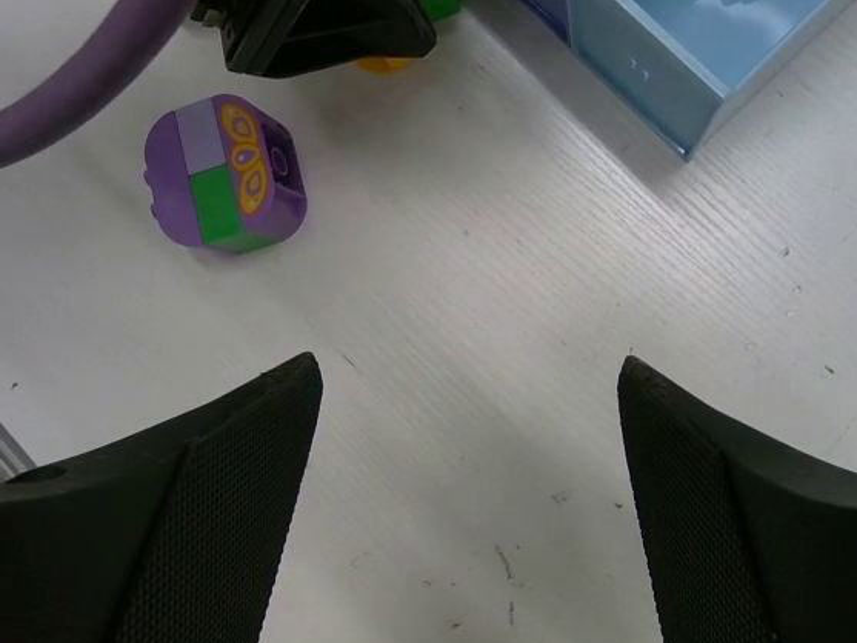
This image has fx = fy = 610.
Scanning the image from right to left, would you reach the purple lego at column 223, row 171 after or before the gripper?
after
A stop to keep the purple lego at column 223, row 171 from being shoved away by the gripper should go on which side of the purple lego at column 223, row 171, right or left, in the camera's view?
left
